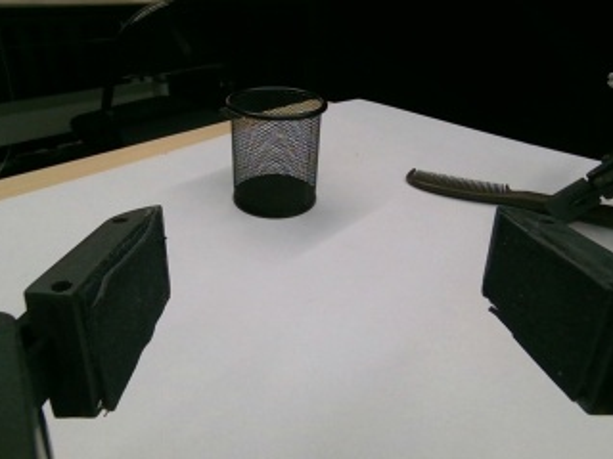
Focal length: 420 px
I'm curious how long the cup is. Round it. Tell me briefly.
Answer: Somewhere around 13 centimeters.
Is the cup's width under 4 centimeters?
Answer: nope
The comb and the cup: which one is nearer to the camera? Answer in a sentence.
Answer: The cup is in front.
